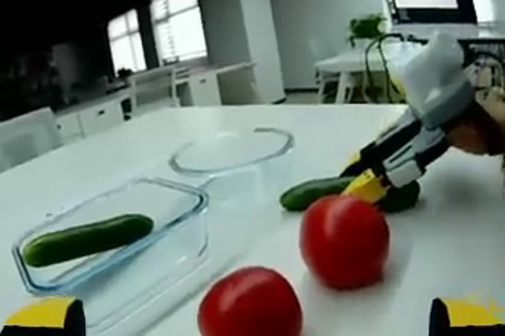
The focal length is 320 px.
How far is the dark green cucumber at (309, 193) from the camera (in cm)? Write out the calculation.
Actual span ≈ 7.8 cm
Edge pixels: (282, 206), (344, 177)
Span in the image = sqrt((344 - 282)^2 + (206 - 177)^2) = 68 px
Depth = focal length * actual span / span in the image = 320 * 7.8 / 68 = 36.7 cm
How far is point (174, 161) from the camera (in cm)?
41.7
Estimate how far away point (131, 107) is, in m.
2.616
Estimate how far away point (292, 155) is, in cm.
55.1
